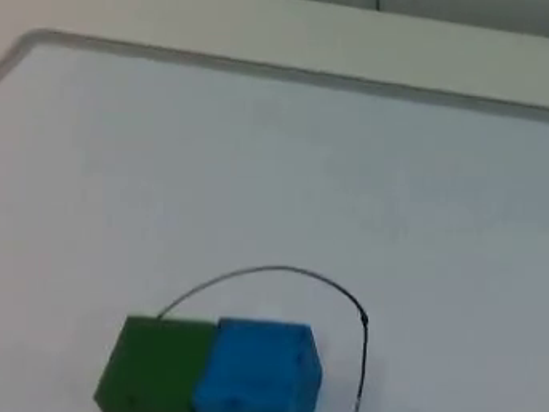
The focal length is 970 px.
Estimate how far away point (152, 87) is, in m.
0.75
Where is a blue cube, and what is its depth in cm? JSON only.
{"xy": [258, 385], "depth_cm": 48.7}
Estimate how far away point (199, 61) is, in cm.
76.8
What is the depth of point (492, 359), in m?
0.55
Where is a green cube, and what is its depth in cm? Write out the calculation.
Location: (156, 367)
Opposite edges: (106, 368), (196, 384)
Apparent size = √((196 - 106)² + (384 - 368)²) = 91 px
True size ≈ 5.0 cm
Depth = focal length · true size / apparent size = 970 · 5.0 / 91 = 53.3 cm
